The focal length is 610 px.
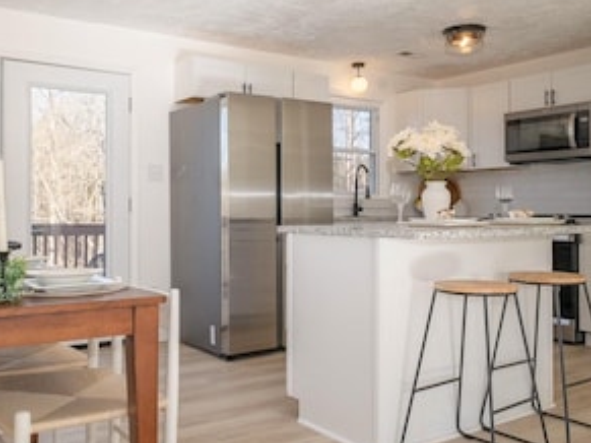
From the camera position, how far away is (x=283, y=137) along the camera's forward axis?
4.51 meters

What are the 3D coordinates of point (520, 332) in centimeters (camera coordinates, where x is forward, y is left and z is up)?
(308, -108, -53)

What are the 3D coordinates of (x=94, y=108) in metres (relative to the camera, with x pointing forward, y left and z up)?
(4.36, 1.48, 0.83)

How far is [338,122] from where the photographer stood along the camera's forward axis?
5.78 m

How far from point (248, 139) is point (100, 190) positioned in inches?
45.9

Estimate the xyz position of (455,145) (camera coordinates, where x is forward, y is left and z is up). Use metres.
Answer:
(3.08, -0.78, 0.38)

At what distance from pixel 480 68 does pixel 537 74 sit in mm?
644

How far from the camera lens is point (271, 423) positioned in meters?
2.96

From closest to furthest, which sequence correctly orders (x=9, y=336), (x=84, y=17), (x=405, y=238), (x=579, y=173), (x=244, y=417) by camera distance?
(x=9, y=336)
(x=405, y=238)
(x=244, y=417)
(x=84, y=17)
(x=579, y=173)

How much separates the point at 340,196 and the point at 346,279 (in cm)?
291

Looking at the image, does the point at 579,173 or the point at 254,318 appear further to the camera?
the point at 579,173

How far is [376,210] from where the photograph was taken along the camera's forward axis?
571cm

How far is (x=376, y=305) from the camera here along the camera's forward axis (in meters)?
2.56

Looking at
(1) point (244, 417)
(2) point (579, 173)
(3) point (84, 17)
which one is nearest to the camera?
(1) point (244, 417)

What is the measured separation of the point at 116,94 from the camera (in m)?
4.44

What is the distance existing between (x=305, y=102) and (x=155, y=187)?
132 cm

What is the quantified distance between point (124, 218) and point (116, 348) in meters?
2.56

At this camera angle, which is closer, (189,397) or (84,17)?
(189,397)

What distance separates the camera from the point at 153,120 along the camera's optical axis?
462cm

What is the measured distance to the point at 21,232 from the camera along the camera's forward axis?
13.3 feet

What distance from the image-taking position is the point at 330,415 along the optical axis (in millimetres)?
2835

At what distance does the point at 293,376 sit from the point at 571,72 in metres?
3.54

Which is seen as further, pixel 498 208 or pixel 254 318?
pixel 498 208
